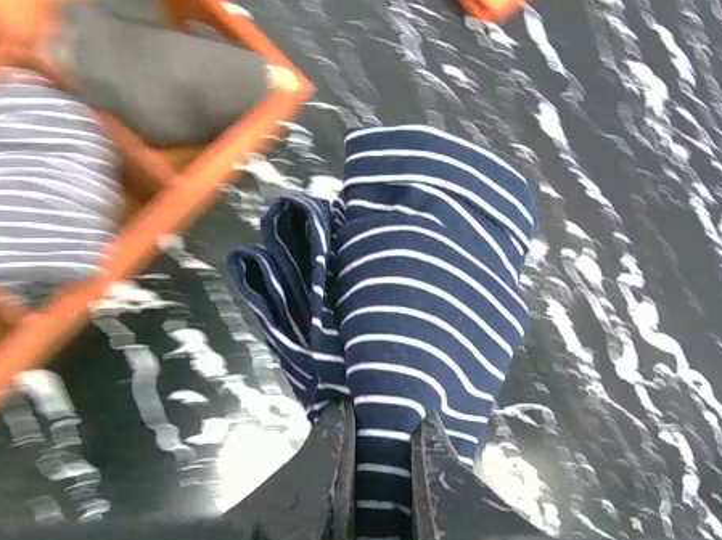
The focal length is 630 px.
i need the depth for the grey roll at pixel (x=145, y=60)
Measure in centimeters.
The grey roll at pixel (x=145, y=60) sits about 27 centimeters away.
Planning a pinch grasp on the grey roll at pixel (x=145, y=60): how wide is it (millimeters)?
Close to 49 millimeters.
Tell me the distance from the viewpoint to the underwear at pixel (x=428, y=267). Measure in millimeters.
Maybe 139 millimeters.
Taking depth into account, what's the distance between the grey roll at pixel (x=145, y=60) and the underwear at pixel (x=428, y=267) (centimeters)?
That's roughly 21 centimeters.
